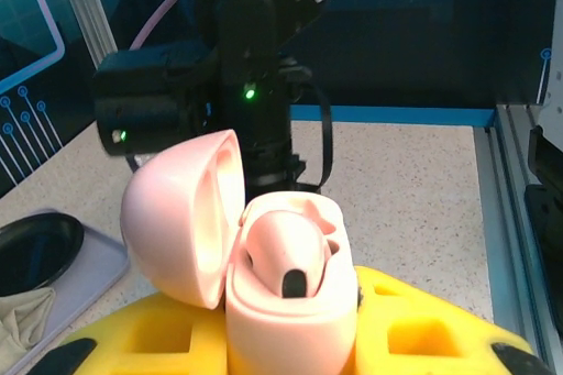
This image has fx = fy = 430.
If the pale pink earbud at (287, 245) were turned to face away from the lid, which way would it face in the image, right or left? Answer: right
After turning the image 90 degrees counterclockwise, is the pale pink earbud at (287, 245) below or above the lid? Answer: above
After a horizontal flip of this frame, like a selfie preview, where would the pale pink charging case at (187, 223) appear: left or right? Answer: right
To drag the pale pink charging case at (187, 223) toward the middle of the image, which side of it do you hold, right or left? Answer: right
